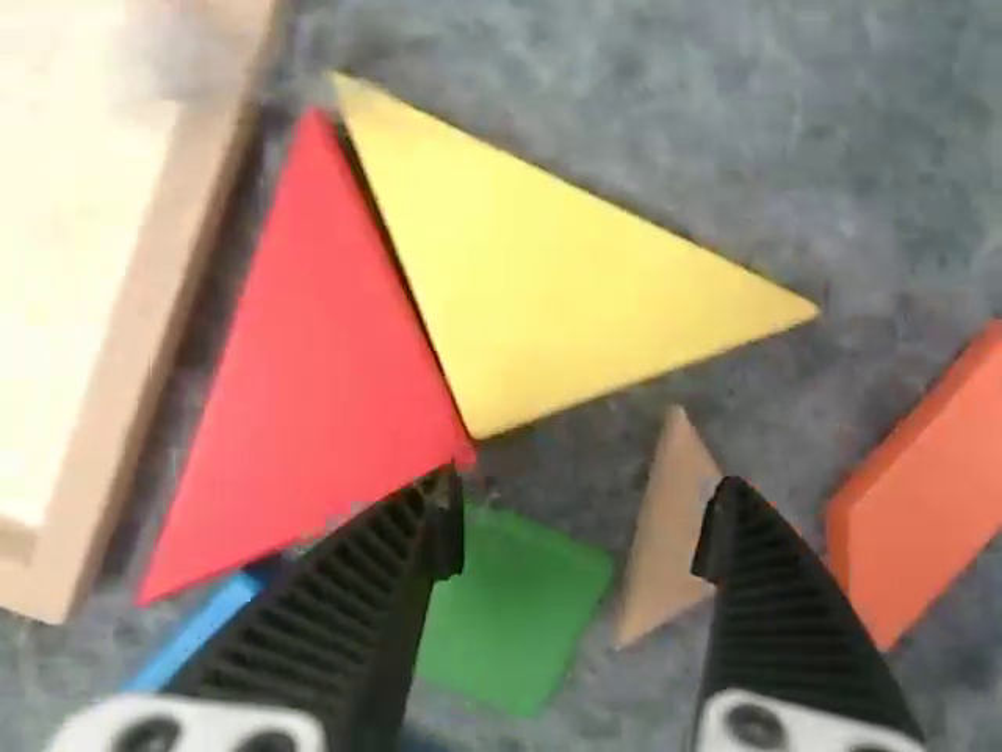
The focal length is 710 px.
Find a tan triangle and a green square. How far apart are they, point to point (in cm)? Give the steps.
Tan triangle: pixel (666, 525), depth ≈ 13.4 cm
Green square: pixel (509, 605), depth ≈ 13.3 cm
Offset in the image plane ≈ 3.3 cm
Depth offset = 13.4 − 13.3 = 0.1 cm
Distance = √(offset in the image plane² + depth offset²) = √(3.3² + 0.1²) = 3.3 cm
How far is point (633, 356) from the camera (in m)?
0.13
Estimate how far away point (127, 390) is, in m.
0.13
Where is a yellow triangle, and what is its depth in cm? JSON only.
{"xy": [534, 282], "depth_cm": 12.9}
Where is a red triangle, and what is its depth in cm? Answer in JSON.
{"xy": [307, 394], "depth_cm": 12.8}
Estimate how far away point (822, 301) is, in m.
0.13
